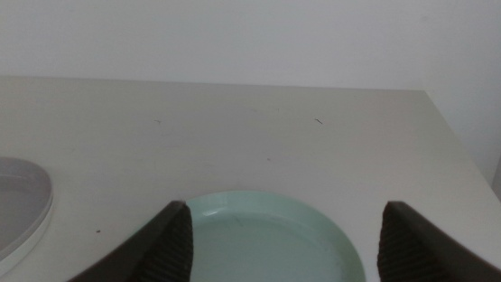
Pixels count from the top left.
### How far do you have to raise or lower the gripper, in its own frame, to point straight at the mint bowl at (267, 241) (centimetres)?
14 down

### please estimate depth for the mint bowl at (267, 241)
I need it in centimetres.
34

### Which side of the fingers is the grey-blue bowl at (5, 201) on, and how far over (centimetres)?
25 to the left

### How far away along the pointing direction is the grey-blue bowl at (5, 201) from the gripper fingertips (centimetres)?
23

